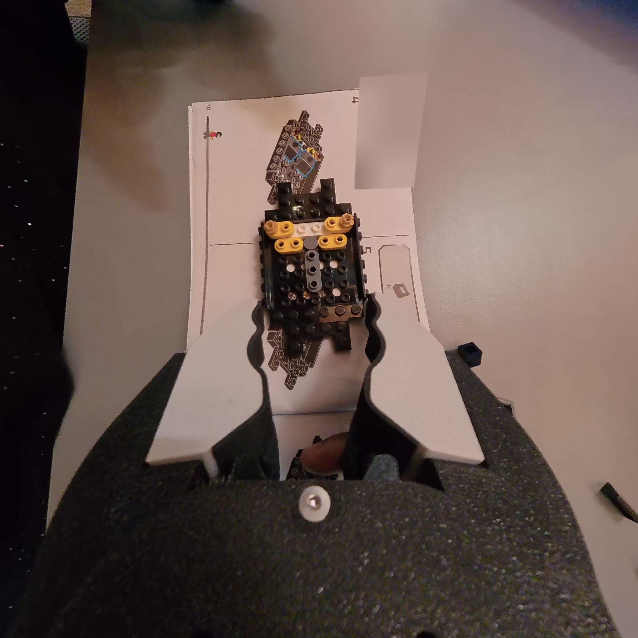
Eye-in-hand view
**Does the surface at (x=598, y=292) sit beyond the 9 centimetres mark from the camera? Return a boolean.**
True

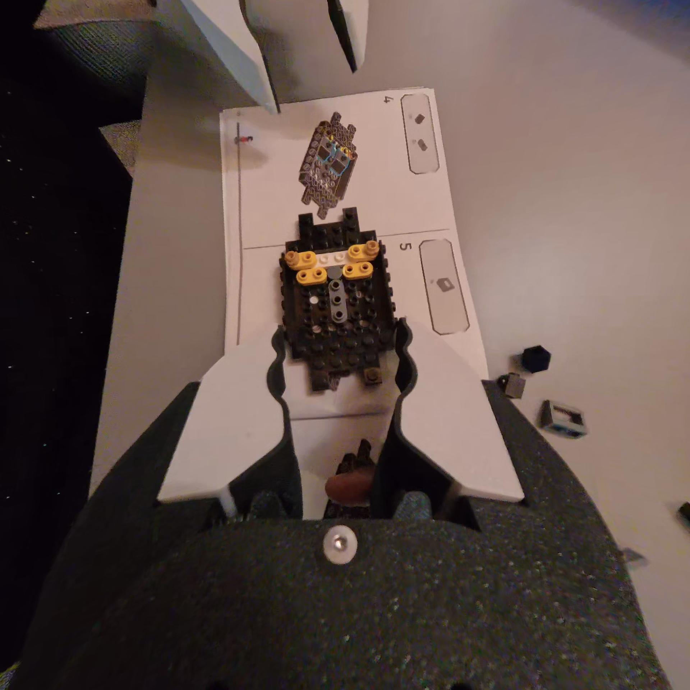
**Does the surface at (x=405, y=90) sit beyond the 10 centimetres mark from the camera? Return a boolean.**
True

